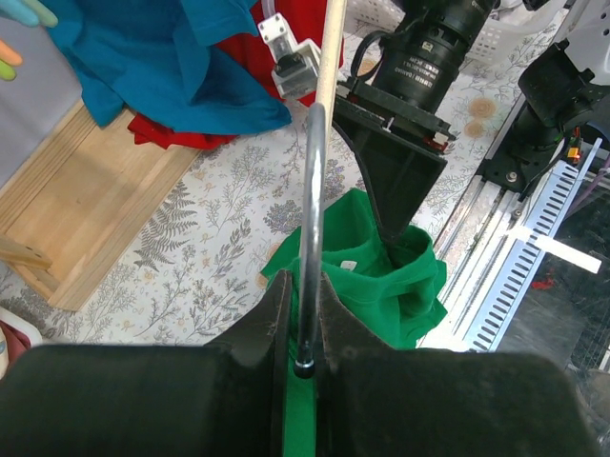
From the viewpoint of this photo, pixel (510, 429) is 0.030 m away.
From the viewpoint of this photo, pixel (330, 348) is 0.075 m away.
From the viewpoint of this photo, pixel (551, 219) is 0.509 m away.
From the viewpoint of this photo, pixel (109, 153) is 0.665 m away.
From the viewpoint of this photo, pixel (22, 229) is 0.643 m away.
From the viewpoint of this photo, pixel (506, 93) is 0.581 m away.
